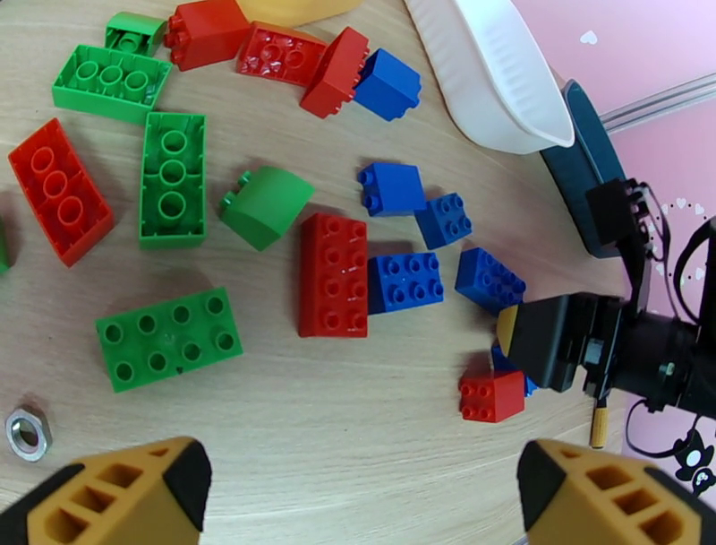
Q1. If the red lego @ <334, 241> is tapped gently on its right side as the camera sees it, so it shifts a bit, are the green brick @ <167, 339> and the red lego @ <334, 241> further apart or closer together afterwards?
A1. closer together

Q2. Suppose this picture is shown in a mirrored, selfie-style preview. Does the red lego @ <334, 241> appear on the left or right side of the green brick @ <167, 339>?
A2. left

